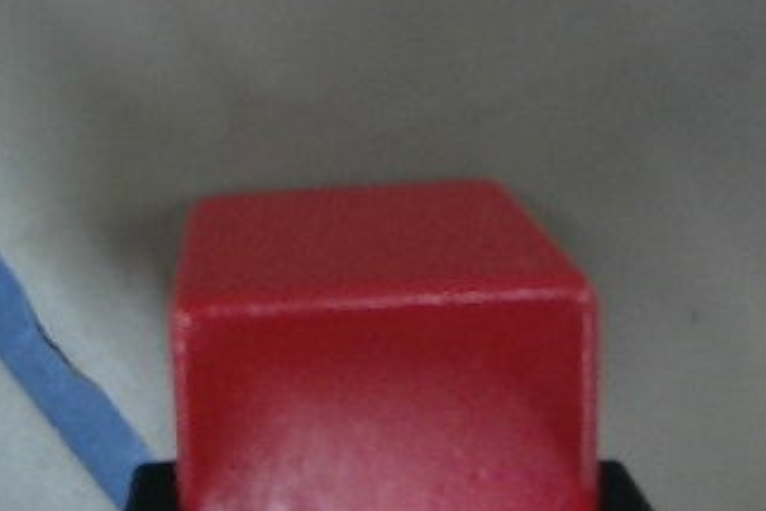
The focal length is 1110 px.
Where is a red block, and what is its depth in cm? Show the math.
Location: (383, 347)
Edge pixels: (179, 439), (592, 418)
Apparent span = √((592 - 179)² + (439 - 418)²) = 414 px
Physical span ≈ 4.8 cm
Depth = focal length × physical span / apparent span = 1110 × 4.8 / 414 = 12.9 cm
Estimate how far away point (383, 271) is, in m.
0.133
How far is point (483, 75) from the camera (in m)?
0.171
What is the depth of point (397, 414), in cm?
12.8
